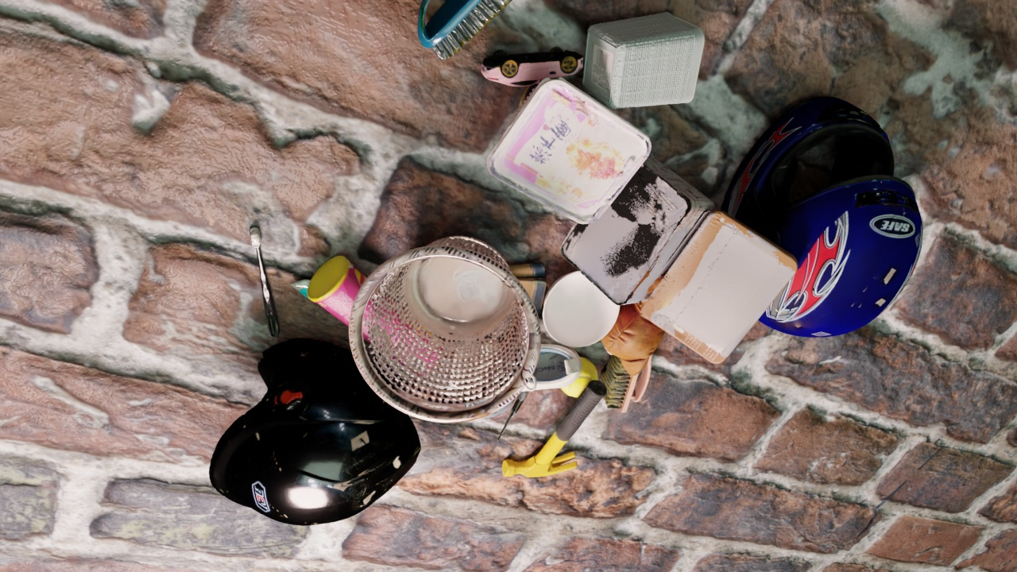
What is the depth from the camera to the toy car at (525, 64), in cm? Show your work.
Opposite edges: (480, 70), (583, 64)
Physical size across the line of sight ≈ 12.2 cm
Size in the image = √((583 − 480)² + (70 − 64)²) = 103 px
Focal length ≈ 730 px
Distance from the camera = focal length × physical size ÷ size in the image = 730 × 12.2 ÷ 103 = 86.5 cm
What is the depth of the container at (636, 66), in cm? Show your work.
Opposite edges: (584, 60), (701, 60)
Physical size across the line of sight ≈ 13.8 cm
Size in the image = 701 − 584 = 117 px
Distance from the camera = focal length × physical size ÷ size in the image = 730 × 13.8 ÷ 117 = 86.1 cm
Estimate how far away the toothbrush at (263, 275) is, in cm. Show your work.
Opposite edges: (253, 224), (276, 337)
Physical size across the line of sight ≈ 15.4 cm
Size in the image = √((276 − 253)² + (337 − 224)²) = 115 px
Distance from the camera = focal length × physical size ÷ size in the image = 730 × 15.4 ÷ 115 = 97.8 cm
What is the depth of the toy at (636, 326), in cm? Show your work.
Opposite edges: (666, 274), (619, 359)
Physical size across the line of sight ≈ 14.6 cm
Size in the image = √((666 − 619)² + (359 − 274)²) = 97 px
Distance from the camera = focal length × physical size ÷ size in the image = 730 × 14.6 ÷ 97 = 109.9 cm
